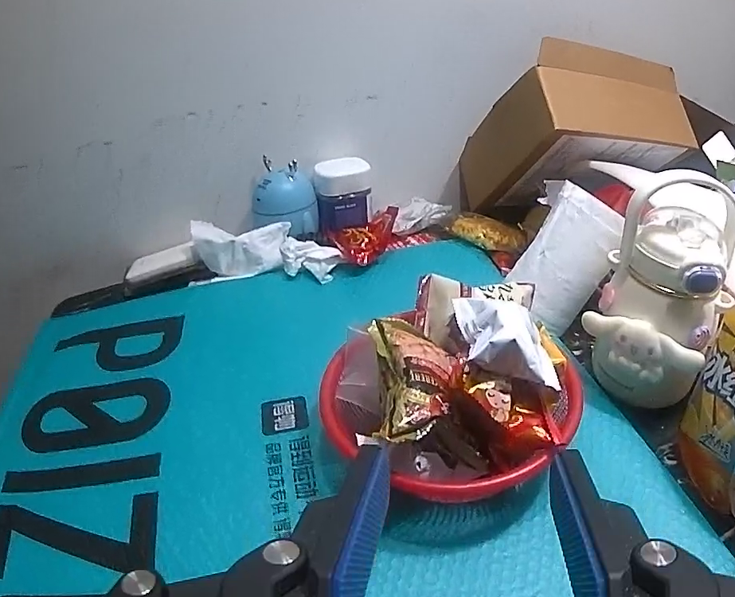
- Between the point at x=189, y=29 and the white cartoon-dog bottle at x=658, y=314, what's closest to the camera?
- The white cartoon-dog bottle at x=658, y=314.
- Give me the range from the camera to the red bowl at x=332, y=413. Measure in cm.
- About 31.1 centimeters.
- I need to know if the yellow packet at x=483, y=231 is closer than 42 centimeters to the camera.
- No.
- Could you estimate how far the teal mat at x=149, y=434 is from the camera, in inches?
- About 15.0 inches.
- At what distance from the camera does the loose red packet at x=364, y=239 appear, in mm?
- About 576 millimeters.
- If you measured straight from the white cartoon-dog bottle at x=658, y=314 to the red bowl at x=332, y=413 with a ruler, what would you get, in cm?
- About 24.0 centimeters.
